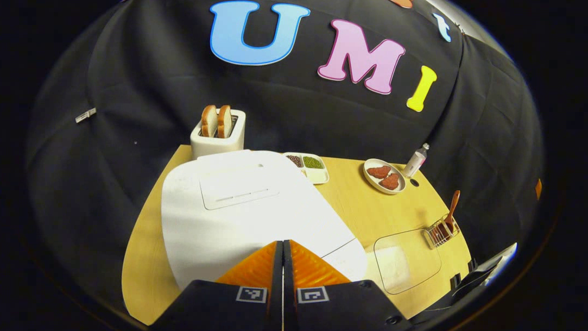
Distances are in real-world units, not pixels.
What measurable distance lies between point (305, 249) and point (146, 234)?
15.35 inches

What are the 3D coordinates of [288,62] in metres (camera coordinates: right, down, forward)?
(-0.011, -0.380, 0.472)

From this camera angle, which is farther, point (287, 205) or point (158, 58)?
point (158, 58)

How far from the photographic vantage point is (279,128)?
646 millimetres

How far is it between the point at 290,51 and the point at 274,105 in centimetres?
22.3

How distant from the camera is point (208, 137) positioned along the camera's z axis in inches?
14.12

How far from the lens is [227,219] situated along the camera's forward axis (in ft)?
0.606

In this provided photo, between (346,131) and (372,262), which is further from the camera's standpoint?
(346,131)

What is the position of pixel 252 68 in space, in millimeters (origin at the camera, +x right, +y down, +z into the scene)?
(-125, -352, 461)

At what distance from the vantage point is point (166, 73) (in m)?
0.378

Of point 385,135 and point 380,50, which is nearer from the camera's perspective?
point 380,50

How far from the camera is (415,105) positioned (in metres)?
0.635

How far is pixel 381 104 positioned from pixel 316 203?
0.613 meters

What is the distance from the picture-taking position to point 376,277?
0.296 meters

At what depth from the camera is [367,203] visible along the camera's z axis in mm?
517

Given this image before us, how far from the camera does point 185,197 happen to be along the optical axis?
0.637 ft

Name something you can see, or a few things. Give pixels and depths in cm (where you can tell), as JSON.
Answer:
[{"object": "spoon", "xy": [453, 206]}, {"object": "closed white rice cooker", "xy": [236, 208], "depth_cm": 20.1}, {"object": "wire holder", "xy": [441, 232]}, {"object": "small bottle", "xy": [417, 160], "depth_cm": 63.6}, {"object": "light wooden table", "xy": [356, 214], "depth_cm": 47.0}, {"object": "toaster", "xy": [218, 136], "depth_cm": 38.5}]

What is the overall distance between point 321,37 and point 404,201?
2.392 ft
